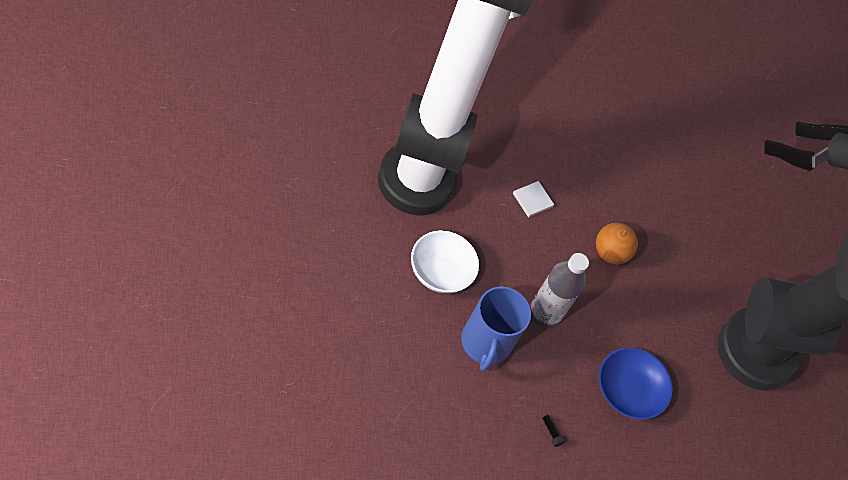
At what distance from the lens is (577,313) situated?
2.276 m

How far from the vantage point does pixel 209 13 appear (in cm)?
241.2

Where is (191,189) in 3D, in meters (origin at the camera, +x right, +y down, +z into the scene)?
(-0.384, -0.083, 2.232)

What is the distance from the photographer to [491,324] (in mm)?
2226

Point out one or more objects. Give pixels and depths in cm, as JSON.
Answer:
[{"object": "tile", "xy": [533, 199], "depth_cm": 235.8}, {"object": "bolt", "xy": [553, 432], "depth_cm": 214.6}]

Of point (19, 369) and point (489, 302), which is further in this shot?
point (489, 302)

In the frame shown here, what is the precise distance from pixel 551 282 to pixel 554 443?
0.836ft

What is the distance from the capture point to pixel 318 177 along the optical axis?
2.296 metres

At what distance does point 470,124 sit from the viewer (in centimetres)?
215.7

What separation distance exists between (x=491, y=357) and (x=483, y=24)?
20.44 inches

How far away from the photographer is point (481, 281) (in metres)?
2.266

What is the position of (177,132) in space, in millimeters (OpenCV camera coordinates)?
(-416, -181, 2279)

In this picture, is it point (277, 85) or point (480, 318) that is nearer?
point (480, 318)

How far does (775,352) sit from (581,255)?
0.384 m

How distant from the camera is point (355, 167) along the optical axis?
2.321 meters

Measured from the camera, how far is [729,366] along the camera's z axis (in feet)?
7.449

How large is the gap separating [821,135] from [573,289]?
0.590m

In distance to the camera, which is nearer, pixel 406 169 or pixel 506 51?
pixel 406 169
